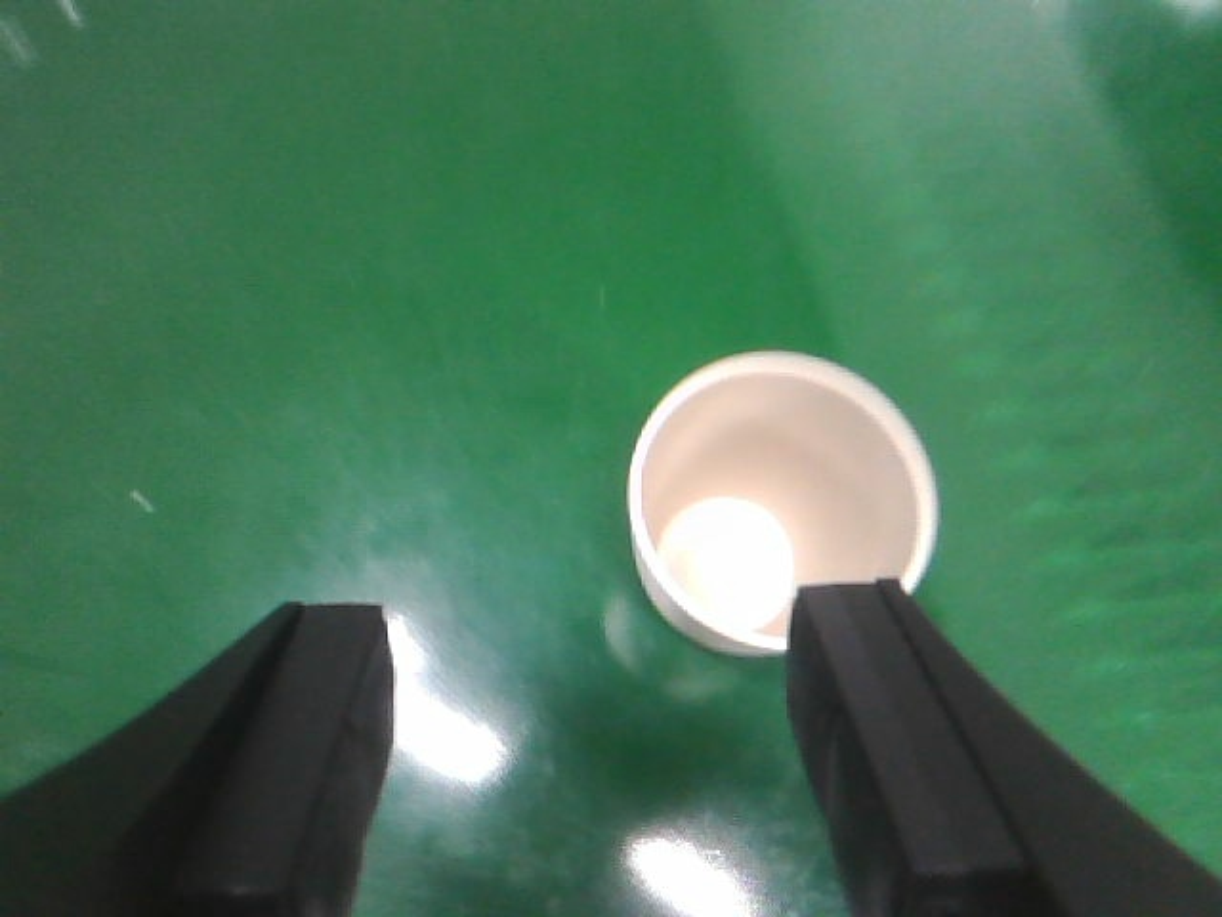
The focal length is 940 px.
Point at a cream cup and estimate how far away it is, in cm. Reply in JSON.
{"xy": [783, 497], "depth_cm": 33.1}
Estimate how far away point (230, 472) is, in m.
0.363
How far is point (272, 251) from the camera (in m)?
0.399
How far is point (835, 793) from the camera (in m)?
0.096
